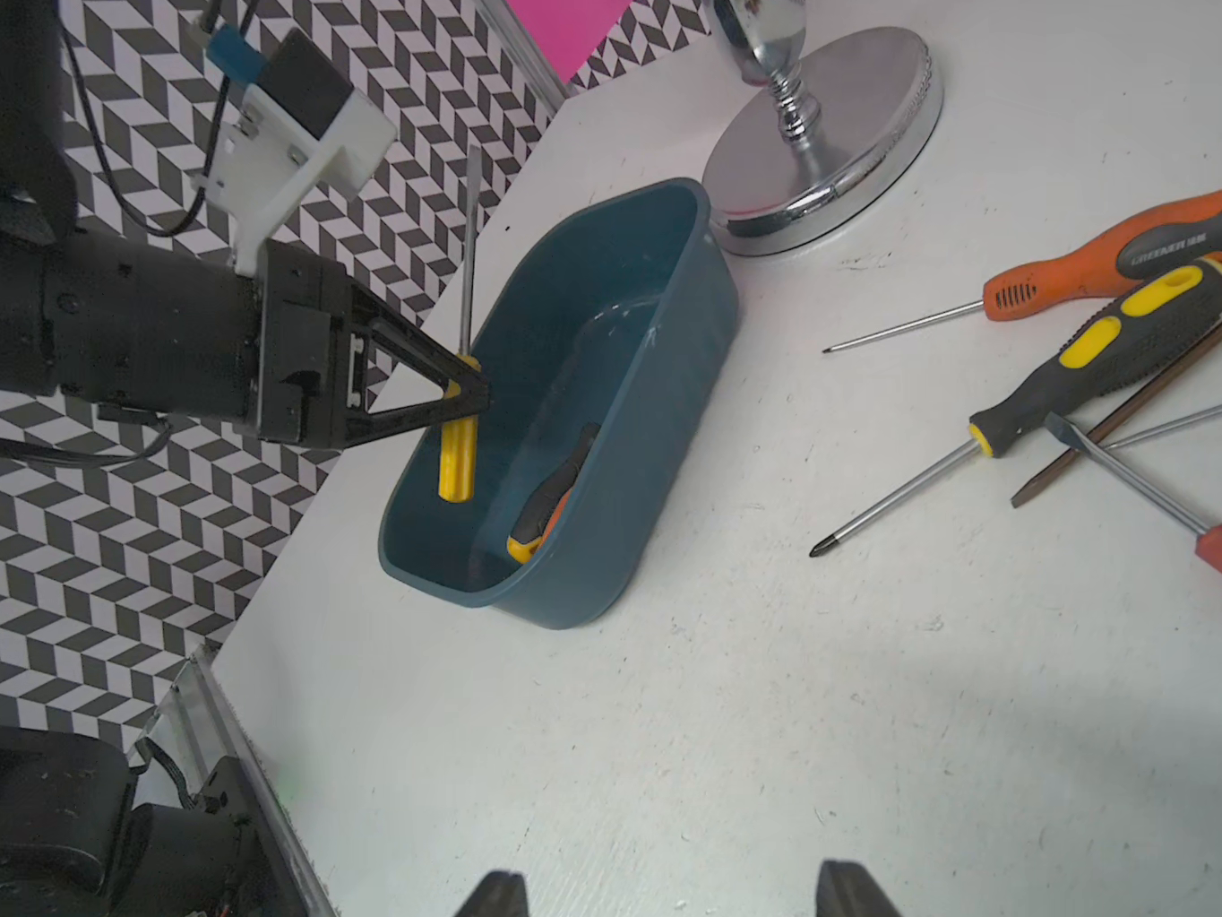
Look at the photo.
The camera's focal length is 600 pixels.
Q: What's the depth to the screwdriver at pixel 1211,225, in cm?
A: 19.2
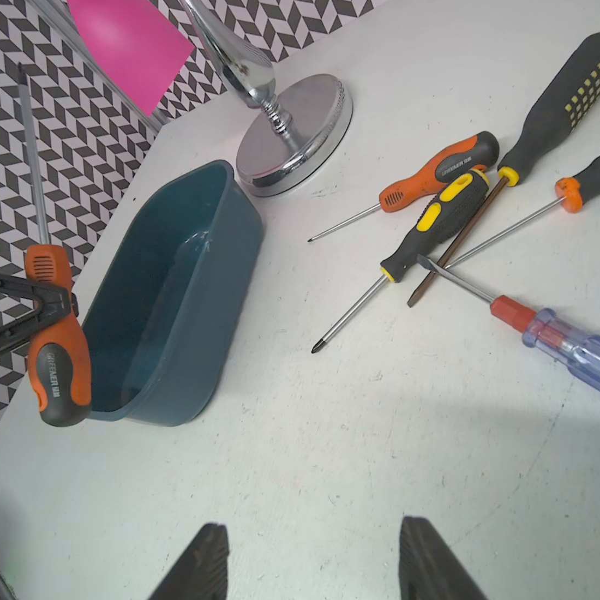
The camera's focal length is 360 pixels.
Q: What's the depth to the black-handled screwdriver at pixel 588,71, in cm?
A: 20.9
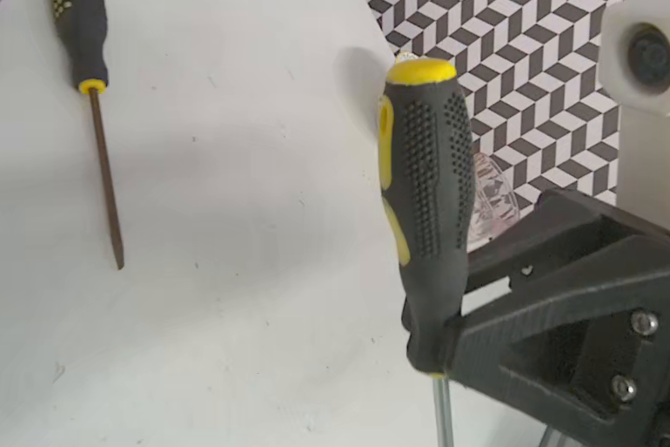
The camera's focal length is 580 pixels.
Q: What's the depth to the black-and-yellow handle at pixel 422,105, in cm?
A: 15.2
